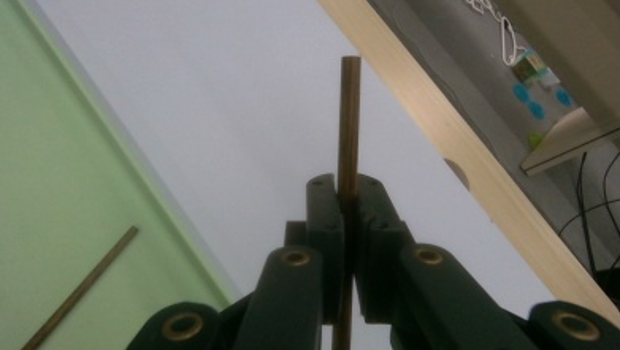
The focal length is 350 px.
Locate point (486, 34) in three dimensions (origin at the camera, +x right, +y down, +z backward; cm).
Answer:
(103.4, -82.9, -202.5)

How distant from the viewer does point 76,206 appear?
18.6cm

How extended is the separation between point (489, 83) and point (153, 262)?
203.3cm

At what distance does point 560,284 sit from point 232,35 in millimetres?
398

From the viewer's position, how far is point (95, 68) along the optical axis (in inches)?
9.03

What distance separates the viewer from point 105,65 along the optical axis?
23.3 centimetres

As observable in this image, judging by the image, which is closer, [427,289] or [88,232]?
[427,289]

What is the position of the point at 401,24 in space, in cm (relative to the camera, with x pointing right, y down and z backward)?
(45.9, -75.2, -172.7)

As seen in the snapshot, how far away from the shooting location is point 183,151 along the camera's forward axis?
0.228m

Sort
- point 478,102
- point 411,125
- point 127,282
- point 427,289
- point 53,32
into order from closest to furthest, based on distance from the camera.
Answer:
point 427,289 → point 127,282 → point 53,32 → point 411,125 → point 478,102

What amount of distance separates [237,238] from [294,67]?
6.20 inches

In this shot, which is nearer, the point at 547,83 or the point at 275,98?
the point at 275,98

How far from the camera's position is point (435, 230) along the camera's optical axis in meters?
0.279

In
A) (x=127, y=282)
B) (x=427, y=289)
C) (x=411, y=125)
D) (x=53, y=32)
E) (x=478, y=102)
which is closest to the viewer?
(x=427, y=289)

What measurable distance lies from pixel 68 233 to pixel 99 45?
13.6cm

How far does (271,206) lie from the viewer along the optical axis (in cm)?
23.6

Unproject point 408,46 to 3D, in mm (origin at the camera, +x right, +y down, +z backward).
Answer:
(478, -625, -1682)

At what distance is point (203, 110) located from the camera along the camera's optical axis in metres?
0.248

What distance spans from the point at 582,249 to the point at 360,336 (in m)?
1.812

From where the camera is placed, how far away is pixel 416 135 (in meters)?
0.314

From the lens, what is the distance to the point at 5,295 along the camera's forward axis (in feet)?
0.522

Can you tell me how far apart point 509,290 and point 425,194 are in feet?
0.347

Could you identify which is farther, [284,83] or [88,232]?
[284,83]
